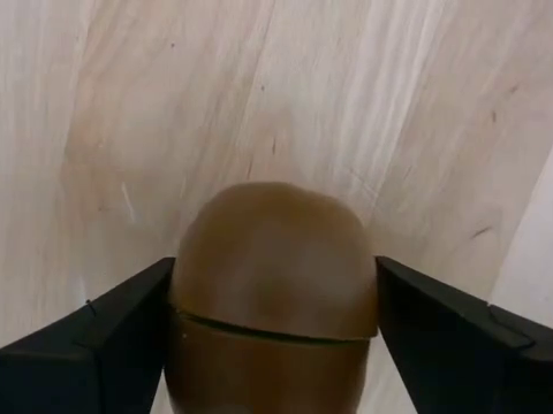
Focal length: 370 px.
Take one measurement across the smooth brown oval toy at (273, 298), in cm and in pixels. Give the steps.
True span ~ 4.8 cm
Endpoints: (169, 298), (376, 298)
Span in the image = 376 - 169 = 207 px
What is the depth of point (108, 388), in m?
0.063
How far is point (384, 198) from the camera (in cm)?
11.3
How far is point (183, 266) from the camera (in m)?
0.087
